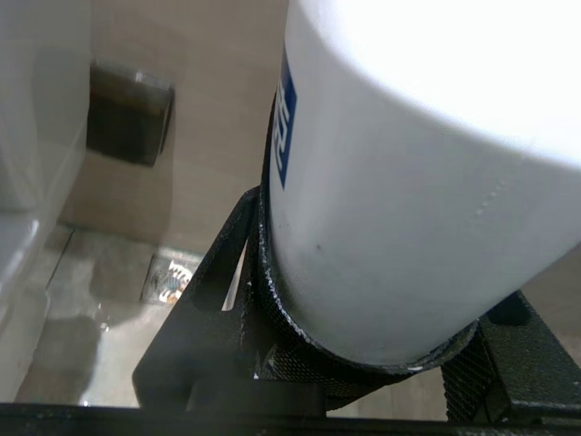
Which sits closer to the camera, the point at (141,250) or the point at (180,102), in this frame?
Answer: The closer one is the point at (180,102).
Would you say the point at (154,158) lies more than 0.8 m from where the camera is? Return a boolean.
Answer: False
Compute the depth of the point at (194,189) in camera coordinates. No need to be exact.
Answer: 0.62 m.
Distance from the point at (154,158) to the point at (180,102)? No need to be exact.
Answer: The distance is about 0.10 m.
